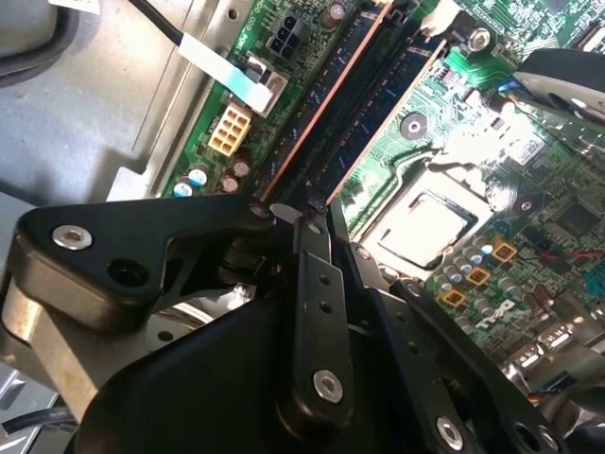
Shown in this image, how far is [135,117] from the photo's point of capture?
0.561 ft

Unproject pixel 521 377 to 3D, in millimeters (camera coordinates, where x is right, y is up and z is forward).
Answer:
(145, -100, 244)

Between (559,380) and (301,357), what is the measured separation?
0.668ft

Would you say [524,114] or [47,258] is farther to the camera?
[524,114]

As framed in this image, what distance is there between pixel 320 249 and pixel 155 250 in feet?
0.17

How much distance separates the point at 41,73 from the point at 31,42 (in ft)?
0.04

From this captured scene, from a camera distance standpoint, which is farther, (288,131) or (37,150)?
(37,150)

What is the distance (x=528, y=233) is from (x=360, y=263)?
124mm

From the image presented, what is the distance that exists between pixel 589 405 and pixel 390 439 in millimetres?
169

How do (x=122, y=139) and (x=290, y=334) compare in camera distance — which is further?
(x=122, y=139)

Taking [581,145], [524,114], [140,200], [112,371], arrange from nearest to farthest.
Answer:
1. [112,371]
2. [140,200]
3. [581,145]
4. [524,114]

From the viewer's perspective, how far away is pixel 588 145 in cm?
12.9

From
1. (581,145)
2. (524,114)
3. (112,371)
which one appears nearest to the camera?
(112,371)

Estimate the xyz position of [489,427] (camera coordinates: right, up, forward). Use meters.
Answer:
(0.040, -0.043, 0.078)

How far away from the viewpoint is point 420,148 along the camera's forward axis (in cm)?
16.7

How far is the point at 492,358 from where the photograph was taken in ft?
0.81

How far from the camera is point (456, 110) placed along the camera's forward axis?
0.16m

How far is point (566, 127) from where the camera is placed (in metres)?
0.13

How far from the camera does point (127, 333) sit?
0.07m

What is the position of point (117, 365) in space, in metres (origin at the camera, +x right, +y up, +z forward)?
(-0.031, -0.023, 0.063)

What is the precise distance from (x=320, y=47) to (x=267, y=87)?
25mm

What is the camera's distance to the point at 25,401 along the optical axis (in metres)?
0.16

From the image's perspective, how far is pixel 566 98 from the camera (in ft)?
0.37
